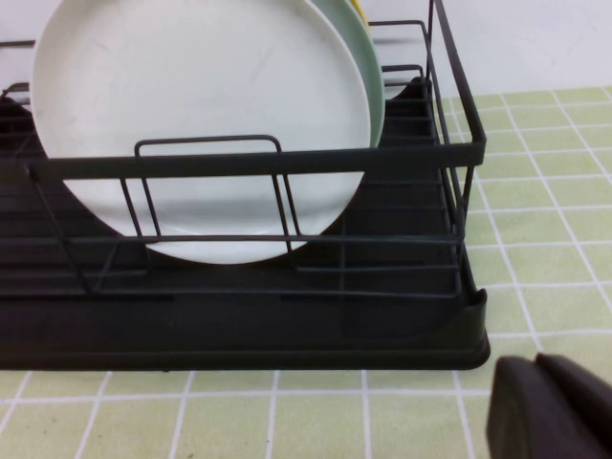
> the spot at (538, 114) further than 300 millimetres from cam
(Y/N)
Y
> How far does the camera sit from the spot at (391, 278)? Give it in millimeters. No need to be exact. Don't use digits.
three hundred forty-eight millimetres
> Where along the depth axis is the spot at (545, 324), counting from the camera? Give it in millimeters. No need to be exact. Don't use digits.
three hundred twenty-six millimetres
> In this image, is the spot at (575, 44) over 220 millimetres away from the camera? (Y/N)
Y
